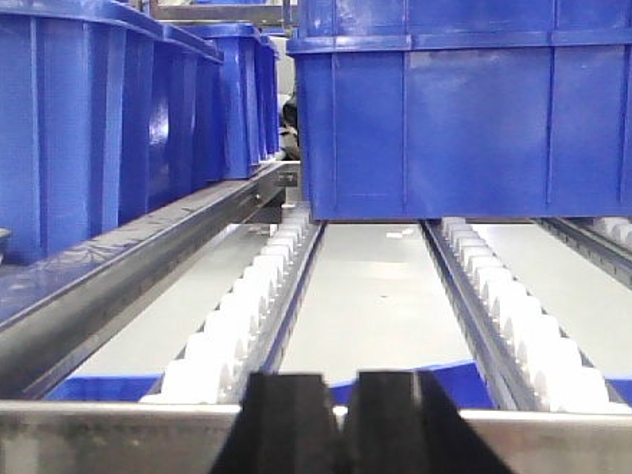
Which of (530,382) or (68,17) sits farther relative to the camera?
(68,17)

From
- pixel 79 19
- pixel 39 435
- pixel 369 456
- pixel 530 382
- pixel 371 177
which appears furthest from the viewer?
pixel 371 177

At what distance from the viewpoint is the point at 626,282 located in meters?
0.583

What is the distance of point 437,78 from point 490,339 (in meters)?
0.365

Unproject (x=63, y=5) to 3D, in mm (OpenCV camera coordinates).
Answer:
(-153, -141, 436)

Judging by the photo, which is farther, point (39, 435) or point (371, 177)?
point (371, 177)

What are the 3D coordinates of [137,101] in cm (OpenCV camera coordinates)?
(-13.2, -10.0, 52.7)

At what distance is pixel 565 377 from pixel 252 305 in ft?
0.606

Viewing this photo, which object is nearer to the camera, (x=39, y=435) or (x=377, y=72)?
(x=39, y=435)

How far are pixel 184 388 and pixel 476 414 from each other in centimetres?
13.6

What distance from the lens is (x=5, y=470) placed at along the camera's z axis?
0.166 metres

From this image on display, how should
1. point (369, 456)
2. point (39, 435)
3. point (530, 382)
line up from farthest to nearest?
point (530, 382), point (39, 435), point (369, 456)

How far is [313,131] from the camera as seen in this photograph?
0.709m

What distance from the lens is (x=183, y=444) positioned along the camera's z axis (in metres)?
0.182

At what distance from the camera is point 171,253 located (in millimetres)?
497

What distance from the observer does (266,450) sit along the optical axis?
93 mm

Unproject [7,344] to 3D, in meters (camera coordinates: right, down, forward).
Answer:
(-0.119, 0.042, 0.281)

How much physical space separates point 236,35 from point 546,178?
389 mm

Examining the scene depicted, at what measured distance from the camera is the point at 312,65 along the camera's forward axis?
68.9cm

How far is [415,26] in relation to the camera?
0.667 m

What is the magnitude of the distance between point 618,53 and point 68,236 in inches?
20.01

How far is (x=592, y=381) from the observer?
0.286 metres

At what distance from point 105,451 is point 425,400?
0.310 feet
